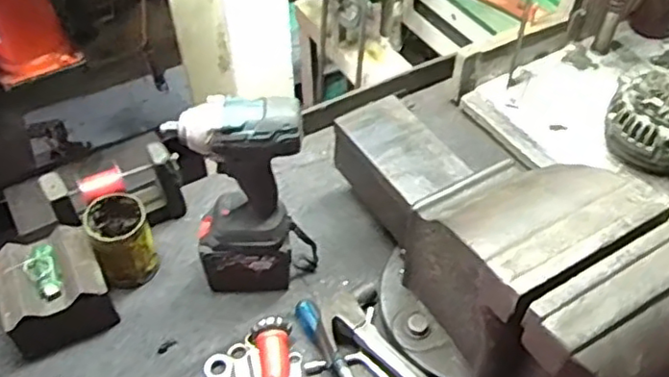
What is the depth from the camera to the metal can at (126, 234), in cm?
83.3
